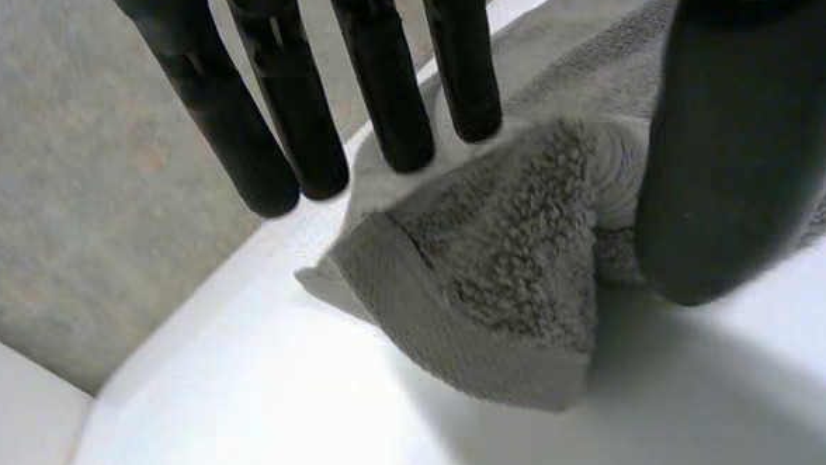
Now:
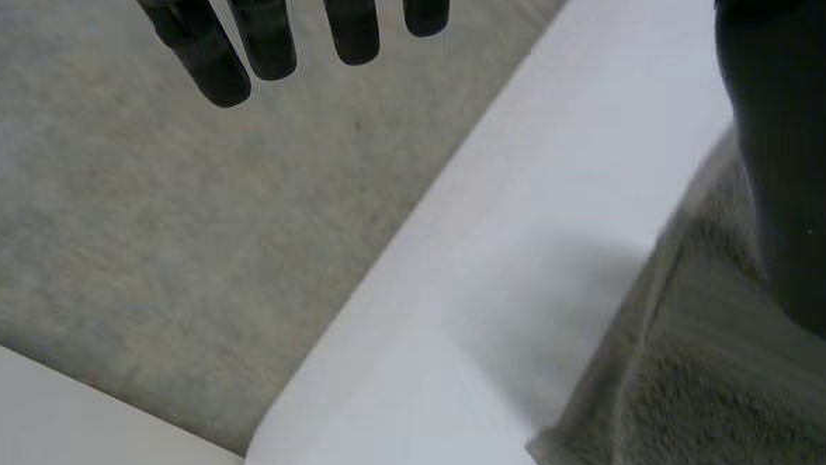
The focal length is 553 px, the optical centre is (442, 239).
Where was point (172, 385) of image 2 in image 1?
[37, 327]
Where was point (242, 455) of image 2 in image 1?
[93, 396]
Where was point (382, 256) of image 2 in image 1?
[248, 240]
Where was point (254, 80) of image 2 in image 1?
[153, 76]
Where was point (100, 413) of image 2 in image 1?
out of view
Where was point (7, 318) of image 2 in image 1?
out of view
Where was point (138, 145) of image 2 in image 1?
[37, 113]
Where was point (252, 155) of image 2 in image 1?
[142, 138]
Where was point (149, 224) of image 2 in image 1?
[38, 182]
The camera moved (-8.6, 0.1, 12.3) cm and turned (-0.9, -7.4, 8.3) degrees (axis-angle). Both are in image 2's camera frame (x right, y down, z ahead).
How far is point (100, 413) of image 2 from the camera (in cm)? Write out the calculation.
Same point in image 1: out of view, so can't triangulate
Estimated depth ≈ 50.0 cm
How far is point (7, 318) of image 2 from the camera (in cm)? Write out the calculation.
Same point in image 1: out of view, so can't triangulate
Estimated depth ≈ 49.8 cm
